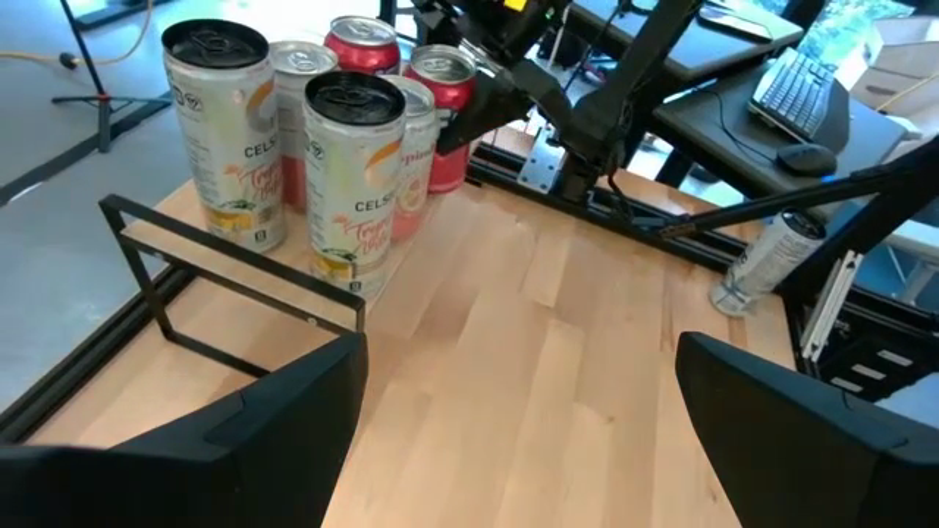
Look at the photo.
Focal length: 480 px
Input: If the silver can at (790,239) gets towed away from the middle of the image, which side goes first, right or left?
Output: right
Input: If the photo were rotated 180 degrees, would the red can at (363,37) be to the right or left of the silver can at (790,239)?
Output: right
